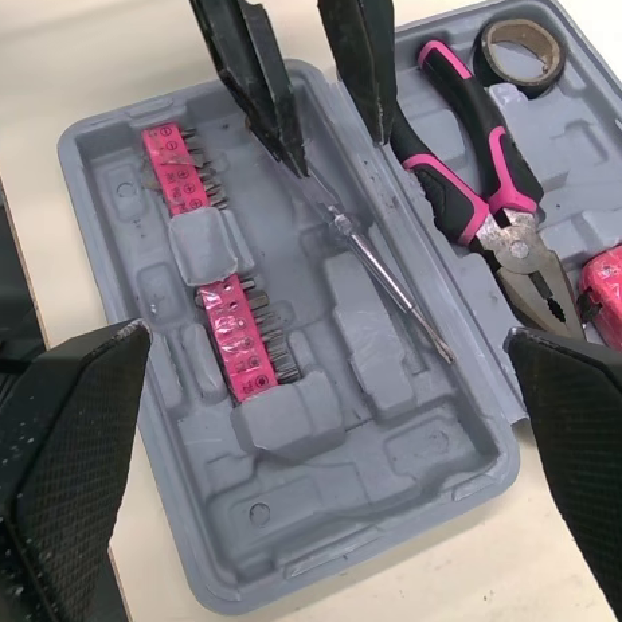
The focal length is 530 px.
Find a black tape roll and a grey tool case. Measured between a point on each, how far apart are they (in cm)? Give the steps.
Black tape roll: at (525, 34), depth: about 25.7 cm
Grey tool case: at (286, 486), depth: about 18.5 cm
Gap across the image: about 23.0 cm
Depth gap = 25.7 - 18.5 = 7.2 cm
Distance = sqrt(gap across the image^2 + depth gap^2) = sqrt(23.0^2 + 7.2^2) = 24.1 cm
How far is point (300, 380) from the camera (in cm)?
18.9
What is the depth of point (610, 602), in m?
0.07
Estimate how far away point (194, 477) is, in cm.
18.1
